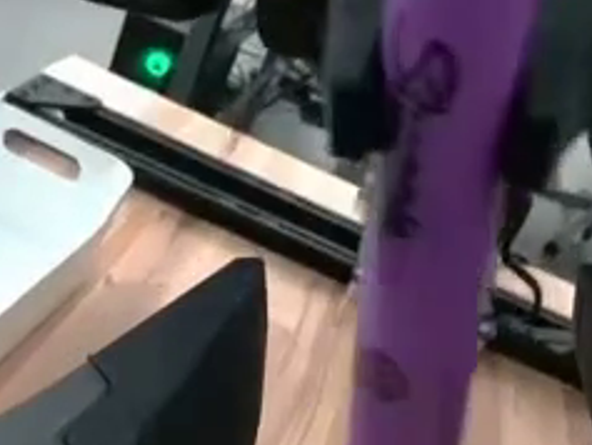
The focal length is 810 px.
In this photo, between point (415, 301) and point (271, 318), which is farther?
point (271, 318)

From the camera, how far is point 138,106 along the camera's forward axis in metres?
0.788

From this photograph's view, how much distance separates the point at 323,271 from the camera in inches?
26.42

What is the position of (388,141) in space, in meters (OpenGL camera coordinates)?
(0.011, 0.010, -0.096)

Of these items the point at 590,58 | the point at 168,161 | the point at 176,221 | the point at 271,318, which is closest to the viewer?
the point at 590,58

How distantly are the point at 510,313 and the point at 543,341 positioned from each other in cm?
3.6

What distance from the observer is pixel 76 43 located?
2.924 meters

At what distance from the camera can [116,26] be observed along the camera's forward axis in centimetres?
318.8

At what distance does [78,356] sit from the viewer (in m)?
0.499

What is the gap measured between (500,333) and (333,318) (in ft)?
0.473

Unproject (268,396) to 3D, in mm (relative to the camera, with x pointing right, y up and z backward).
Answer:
(-16, -109, -527)

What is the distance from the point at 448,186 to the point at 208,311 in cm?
3.1

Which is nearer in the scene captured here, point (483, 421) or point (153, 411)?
point (153, 411)

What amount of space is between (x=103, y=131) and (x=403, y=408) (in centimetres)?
62.5

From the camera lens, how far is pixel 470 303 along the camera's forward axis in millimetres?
107

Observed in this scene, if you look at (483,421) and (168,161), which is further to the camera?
(168,161)

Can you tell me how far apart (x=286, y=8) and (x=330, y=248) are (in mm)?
523

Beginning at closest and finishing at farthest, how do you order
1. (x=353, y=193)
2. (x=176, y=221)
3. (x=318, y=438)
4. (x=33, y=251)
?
(x=318, y=438), (x=33, y=251), (x=176, y=221), (x=353, y=193)

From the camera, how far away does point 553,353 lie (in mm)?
656

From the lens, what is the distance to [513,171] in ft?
0.309

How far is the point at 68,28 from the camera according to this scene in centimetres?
302.2

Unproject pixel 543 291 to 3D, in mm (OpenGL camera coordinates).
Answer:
(231, -64, -744)

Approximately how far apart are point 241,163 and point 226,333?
2.220ft
